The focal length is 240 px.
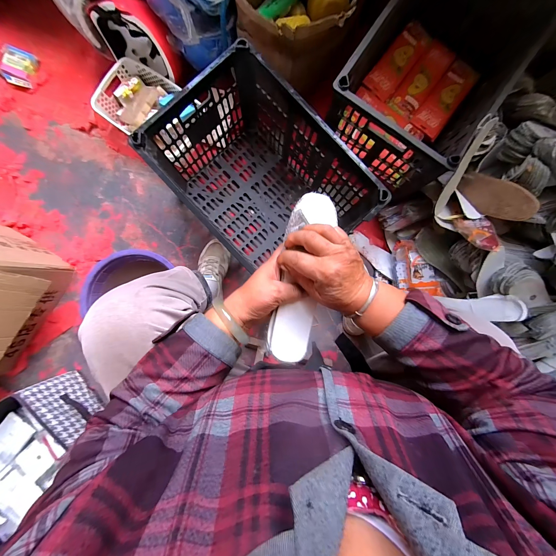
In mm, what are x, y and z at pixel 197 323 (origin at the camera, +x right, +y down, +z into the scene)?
(-101, 57, 299)

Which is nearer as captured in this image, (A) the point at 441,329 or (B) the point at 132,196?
(A) the point at 441,329

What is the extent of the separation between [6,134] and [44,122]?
0.12m

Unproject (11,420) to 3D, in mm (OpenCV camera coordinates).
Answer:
(-760, 407, 679)

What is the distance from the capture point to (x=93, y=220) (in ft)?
2.54

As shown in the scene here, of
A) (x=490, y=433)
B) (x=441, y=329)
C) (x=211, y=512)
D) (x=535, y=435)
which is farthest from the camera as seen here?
(x=441, y=329)

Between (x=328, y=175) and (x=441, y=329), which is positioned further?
(x=328, y=175)

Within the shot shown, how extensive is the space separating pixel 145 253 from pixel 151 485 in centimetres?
60.1

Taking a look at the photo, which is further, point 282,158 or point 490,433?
point 282,158

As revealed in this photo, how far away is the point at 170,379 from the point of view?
27.5 cm

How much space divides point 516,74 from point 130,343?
960 millimetres

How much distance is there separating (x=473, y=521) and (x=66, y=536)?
0.23 metres

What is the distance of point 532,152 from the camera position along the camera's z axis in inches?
22.39

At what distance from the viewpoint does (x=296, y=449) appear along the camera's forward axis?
0.616 feet

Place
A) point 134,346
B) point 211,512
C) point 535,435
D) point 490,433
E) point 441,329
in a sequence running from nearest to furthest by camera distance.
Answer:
point 211,512, point 535,435, point 490,433, point 441,329, point 134,346

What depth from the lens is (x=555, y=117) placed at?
579 millimetres

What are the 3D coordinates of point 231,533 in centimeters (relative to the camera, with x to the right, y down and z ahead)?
(-2.8, 15.1, 14.1)

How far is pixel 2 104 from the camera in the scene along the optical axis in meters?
0.77

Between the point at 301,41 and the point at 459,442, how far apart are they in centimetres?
77.8

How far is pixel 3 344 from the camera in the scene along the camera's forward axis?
605mm

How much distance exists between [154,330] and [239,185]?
60.1 centimetres

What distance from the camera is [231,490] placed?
0.17 metres

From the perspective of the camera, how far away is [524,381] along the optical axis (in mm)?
245
